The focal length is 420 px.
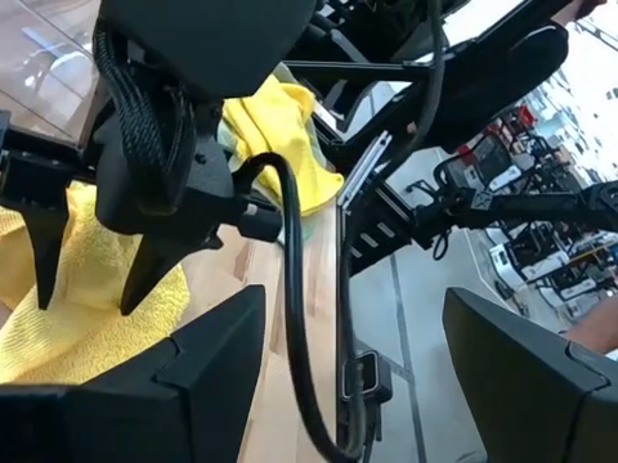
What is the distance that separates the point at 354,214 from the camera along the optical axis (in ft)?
2.634

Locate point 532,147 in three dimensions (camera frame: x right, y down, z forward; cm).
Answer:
(234.6, -88.6, 427.6)

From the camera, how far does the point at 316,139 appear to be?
26.94 inches

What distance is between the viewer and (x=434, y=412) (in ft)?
7.827

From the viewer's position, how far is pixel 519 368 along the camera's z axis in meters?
0.070

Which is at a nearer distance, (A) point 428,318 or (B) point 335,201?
(B) point 335,201

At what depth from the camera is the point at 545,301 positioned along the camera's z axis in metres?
4.387

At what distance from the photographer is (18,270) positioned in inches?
10.10

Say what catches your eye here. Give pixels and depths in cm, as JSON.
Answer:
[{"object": "towel", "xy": [65, 327], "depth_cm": 27.0}]

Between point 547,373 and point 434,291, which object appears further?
point 434,291

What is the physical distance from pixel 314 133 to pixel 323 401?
0.427 meters

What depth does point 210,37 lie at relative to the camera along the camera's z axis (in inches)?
5.72

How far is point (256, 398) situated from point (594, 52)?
5291mm

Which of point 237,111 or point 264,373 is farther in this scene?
point 237,111

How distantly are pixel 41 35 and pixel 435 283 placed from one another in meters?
3.382

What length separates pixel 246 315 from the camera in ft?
0.276

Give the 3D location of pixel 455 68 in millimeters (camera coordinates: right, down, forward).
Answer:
(231, -257, 649)

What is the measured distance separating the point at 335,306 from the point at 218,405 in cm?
45.9
